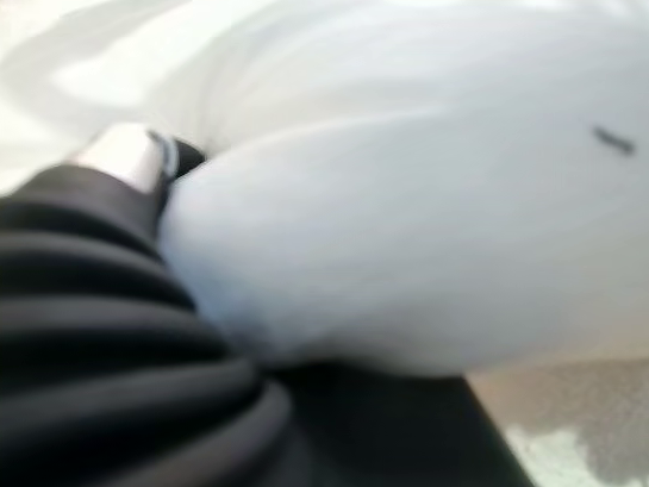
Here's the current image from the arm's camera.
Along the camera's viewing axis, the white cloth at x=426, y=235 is 3.4 inches out.
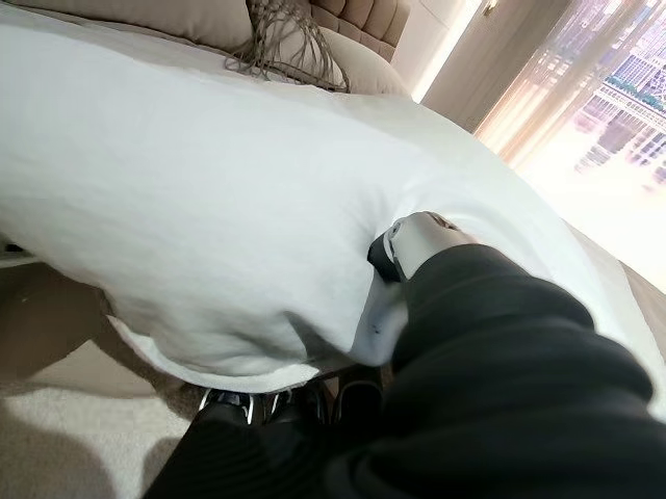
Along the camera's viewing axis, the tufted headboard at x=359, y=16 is 54.5 inches out.
